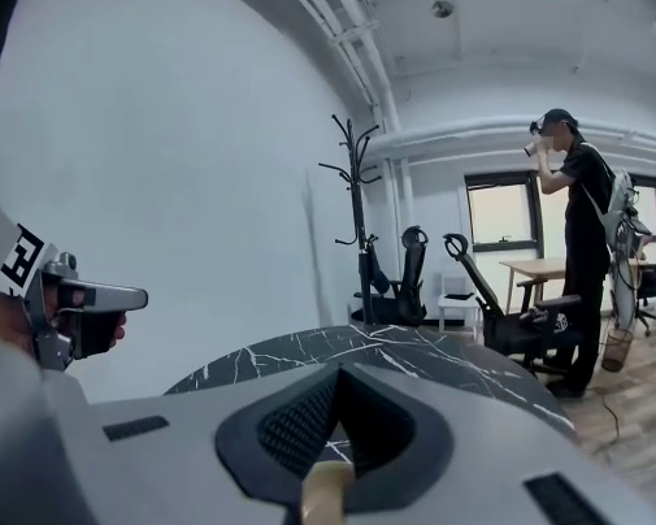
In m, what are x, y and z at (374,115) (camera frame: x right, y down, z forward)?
(0.523, -1.749, 1.960)

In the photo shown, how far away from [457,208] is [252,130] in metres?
2.091

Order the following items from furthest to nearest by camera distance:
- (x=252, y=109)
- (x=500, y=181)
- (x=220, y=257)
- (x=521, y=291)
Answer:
(x=500, y=181)
(x=521, y=291)
(x=252, y=109)
(x=220, y=257)

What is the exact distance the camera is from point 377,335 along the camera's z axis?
583mm

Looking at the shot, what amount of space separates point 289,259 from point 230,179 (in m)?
0.481

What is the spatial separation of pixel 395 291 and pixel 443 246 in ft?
2.548

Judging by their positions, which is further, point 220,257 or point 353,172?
point 353,172

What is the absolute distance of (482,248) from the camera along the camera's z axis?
6.428 feet

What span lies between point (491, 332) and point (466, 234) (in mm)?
1318

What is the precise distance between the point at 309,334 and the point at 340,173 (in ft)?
2.527

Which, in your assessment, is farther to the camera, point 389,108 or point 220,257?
point 389,108

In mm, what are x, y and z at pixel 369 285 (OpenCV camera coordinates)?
(225, 123, 1036)

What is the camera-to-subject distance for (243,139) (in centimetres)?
79.2

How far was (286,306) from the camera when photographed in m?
0.985

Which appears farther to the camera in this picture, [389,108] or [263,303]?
[389,108]

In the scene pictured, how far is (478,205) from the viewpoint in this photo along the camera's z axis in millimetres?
1926

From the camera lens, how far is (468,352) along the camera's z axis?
0.388 m

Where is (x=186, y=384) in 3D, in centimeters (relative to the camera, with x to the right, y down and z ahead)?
(-35.6, 29.5, 38.0)

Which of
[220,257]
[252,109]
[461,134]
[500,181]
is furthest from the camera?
[500,181]

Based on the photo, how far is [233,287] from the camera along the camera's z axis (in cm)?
72.8

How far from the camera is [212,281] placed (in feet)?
2.142

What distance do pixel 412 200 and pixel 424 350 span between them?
1862 millimetres

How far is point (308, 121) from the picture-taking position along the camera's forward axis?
50.54 inches
